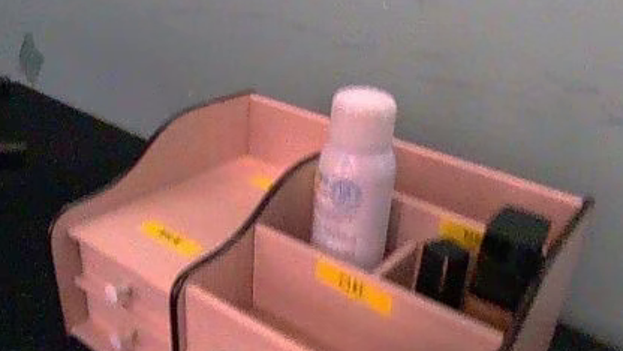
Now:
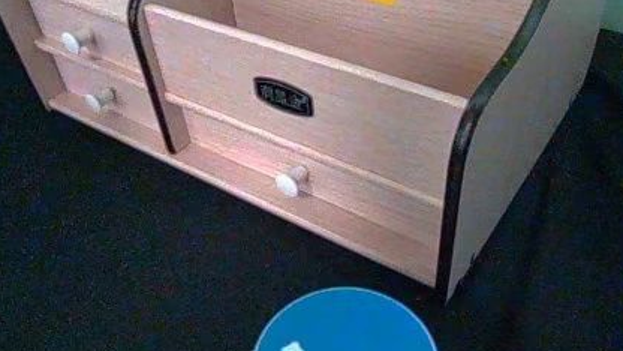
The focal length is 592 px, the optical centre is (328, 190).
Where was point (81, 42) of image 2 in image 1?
[119, 294]
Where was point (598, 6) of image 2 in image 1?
[554, 317]
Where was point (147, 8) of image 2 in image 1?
[189, 287]
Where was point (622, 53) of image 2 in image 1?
[571, 347]
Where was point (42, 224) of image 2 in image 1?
out of view
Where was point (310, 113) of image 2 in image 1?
out of view
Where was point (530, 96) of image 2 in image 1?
out of view
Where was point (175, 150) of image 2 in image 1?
out of view
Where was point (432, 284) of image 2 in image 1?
out of view
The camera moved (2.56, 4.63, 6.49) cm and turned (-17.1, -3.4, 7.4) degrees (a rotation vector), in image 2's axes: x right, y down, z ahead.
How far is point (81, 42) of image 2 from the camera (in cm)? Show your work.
In image 1: (119, 294)
Lens distortion: small
Without the rotation = (119, 294) rotated by (17.1, 3.4, -7.4) degrees = (164, 139)
Disparity in y = 139 - 42 = 97 px
Pixels from centre = 139 - 190 = -51 px
Depth = (focal length * move down - pixels from centre * move ahead) / disparity = (592 * 4.63 - (-51) * 6.49) / 97 = (2740.96 - (-330.99)) / 97 = 3071.95 / 97 = 31.7 cm
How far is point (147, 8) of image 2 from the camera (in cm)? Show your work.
In image 1: (189, 287)
Lens distortion: small
Without the rotation = (189, 287) rotated by (17.1, 3.4, -7.4) degrees = (229, 124)
Disparity in y = 124 - 8 = 116 px
Pixels from centre = 124 - 190 = -66 px
Depth = (focal length * move down - pixels from centre * move ahead) / disparity = (592 * 4.63 - (-66) * 6.49) / 116 = (2740.96 - (-428.34)) / 116 = 3169.3 / 116 = 27.3 cm
